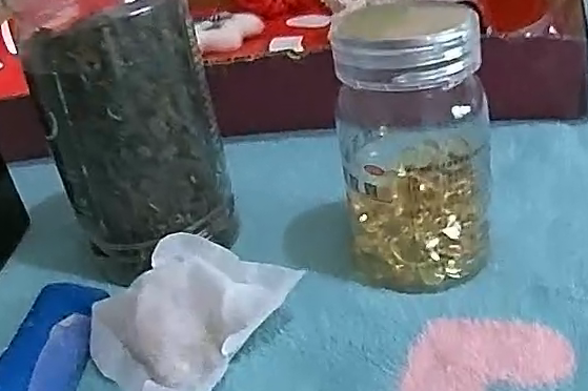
1. What length does the white tissue located at (164, 337) have?
5.0cm
